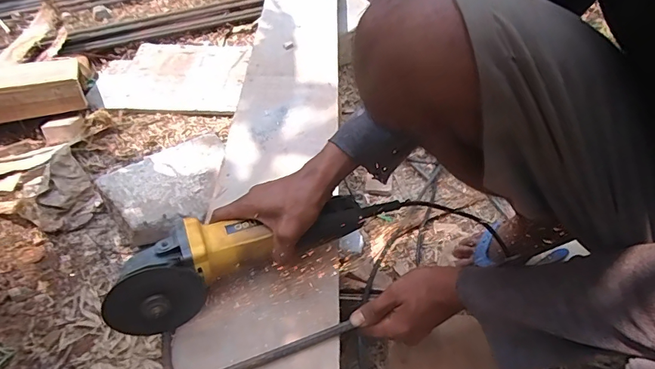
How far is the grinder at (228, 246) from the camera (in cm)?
48.5
